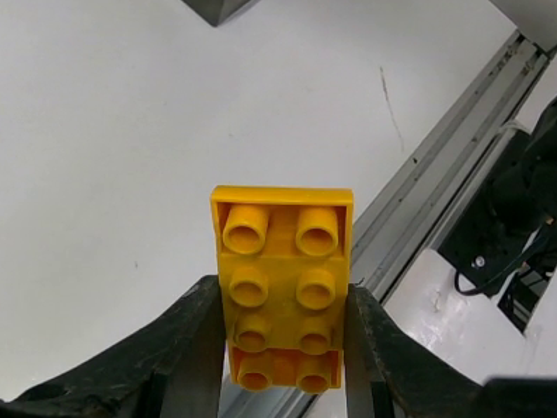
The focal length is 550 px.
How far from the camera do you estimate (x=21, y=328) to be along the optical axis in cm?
39.1

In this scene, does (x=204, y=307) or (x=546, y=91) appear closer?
(x=204, y=307)

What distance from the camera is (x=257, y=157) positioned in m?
0.501

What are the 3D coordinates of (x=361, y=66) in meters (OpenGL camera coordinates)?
(0.087, 0.149, -0.580)

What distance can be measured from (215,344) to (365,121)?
45.7cm

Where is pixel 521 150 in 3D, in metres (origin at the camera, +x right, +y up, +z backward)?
(0.263, 0.063, -0.584)

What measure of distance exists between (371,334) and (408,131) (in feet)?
1.614

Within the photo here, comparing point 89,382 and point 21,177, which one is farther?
point 21,177

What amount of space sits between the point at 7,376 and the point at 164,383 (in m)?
0.351

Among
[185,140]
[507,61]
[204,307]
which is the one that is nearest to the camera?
[204,307]

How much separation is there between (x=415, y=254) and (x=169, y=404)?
461 millimetres

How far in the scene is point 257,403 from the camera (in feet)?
1.395

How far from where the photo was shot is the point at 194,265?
0.445 meters

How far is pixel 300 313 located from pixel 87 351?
0.308m

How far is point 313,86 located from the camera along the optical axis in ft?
1.809

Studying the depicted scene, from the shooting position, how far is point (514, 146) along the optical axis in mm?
591

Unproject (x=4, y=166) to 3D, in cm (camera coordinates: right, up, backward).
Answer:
(-20.9, 3.2, -43.3)

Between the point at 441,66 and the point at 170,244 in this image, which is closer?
the point at 170,244

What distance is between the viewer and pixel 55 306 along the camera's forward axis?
0.403 meters

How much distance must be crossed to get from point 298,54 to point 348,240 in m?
0.465

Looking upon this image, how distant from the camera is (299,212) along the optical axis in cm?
12.6

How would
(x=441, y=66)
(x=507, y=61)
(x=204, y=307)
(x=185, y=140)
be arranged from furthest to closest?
1. (x=507, y=61)
2. (x=441, y=66)
3. (x=185, y=140)
4. (x=204, y=307)

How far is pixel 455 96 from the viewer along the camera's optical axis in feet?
1.989
